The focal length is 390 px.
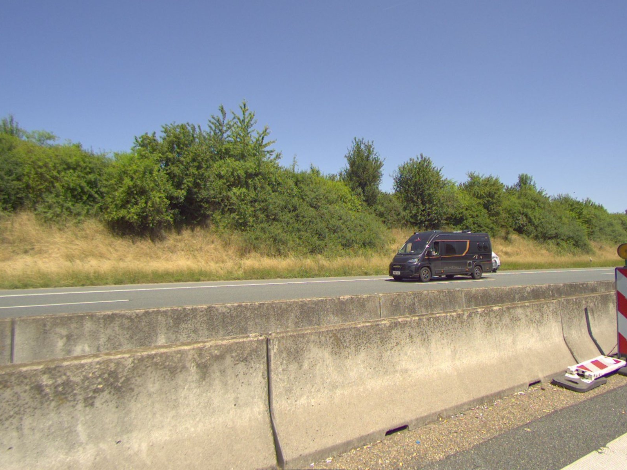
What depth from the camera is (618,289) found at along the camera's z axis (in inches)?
188

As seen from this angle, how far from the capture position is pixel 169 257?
22910mm

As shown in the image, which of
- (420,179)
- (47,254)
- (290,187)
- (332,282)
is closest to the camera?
(332,282)

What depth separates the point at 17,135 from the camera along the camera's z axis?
26.9 metres

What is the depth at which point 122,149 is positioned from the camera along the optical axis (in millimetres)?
25031

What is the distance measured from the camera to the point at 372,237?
101 ft

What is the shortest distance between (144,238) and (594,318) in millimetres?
23437

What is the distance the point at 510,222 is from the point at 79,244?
4565 centimetres

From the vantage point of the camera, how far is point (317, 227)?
28.4 meters

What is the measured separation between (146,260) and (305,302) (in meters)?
14.8

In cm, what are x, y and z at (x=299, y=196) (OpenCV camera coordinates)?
(-111, -295, 3033)

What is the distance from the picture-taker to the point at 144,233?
24.3m

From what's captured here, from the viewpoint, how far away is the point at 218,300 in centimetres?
1069

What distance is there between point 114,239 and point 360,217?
18.5 m

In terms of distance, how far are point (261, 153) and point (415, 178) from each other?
16239 mm

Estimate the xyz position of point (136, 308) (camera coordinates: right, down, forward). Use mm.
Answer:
(-4370, 1734, 9586)

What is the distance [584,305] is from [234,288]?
446 inches

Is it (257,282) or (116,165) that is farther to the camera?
(116,165)

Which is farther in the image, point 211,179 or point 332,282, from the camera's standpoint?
point 211,179

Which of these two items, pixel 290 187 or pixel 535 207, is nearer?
pixel 290 187

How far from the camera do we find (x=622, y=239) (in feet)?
185

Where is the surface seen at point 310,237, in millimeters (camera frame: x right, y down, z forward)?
(-204, 197, 27499)

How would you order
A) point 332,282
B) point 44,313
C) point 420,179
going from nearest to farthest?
point 44,313 → point 332,282 → point 420,179
